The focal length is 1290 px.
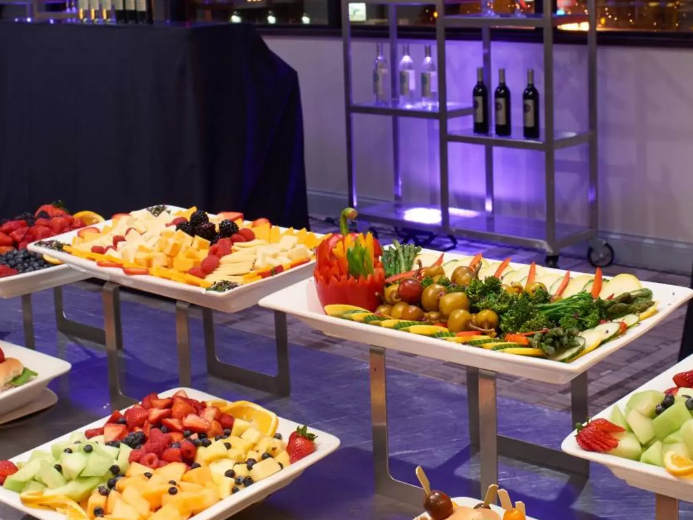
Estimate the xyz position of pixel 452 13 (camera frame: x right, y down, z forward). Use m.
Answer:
(0.49, -1.13, 5.94)

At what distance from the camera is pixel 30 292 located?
91.9 inches

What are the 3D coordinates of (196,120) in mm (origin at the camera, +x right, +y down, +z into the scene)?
(-526, -489, 4565)

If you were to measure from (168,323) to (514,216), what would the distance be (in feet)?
10.4

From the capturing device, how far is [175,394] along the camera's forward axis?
73.4 inches

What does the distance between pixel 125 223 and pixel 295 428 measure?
31.0 inches

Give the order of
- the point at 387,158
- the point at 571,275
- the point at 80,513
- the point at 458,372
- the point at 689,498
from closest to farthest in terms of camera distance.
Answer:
the point at 689,498
the point at 80,513
the point at 571,275
the point at 458,372
the point at 387,158

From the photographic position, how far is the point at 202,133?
4582 mm

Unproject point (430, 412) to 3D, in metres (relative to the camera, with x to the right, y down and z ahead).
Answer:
(0.13, 0.24, 2.03)

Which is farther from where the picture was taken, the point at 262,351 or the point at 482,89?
the point at 482,89

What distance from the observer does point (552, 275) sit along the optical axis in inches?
73.6

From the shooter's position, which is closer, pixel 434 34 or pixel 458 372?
pixel 458 372

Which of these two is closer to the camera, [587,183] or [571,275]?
[571,275]

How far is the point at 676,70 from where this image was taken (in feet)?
16.2

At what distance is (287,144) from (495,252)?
104cm

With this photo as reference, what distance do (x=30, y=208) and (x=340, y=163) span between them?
5.21ft

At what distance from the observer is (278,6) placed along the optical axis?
6.74 m

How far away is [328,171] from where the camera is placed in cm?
637

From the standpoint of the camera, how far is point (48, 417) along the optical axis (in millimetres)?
2053

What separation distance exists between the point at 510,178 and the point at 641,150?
0.68 meters

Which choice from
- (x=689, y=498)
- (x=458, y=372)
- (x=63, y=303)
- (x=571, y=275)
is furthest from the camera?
(x=458, y=372)

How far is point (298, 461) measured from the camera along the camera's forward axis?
1622 millimetres

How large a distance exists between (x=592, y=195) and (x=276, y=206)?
1.27m
